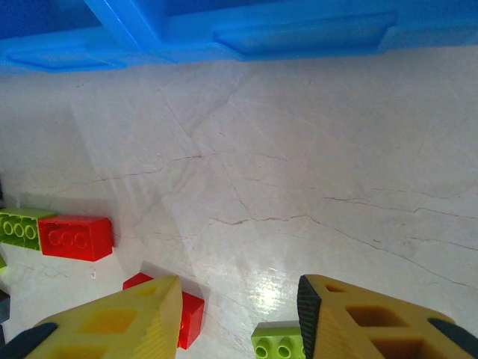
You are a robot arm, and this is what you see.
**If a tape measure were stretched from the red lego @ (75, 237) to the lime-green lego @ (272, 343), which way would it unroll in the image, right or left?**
right

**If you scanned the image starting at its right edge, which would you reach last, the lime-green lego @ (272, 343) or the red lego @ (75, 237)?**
the red lego

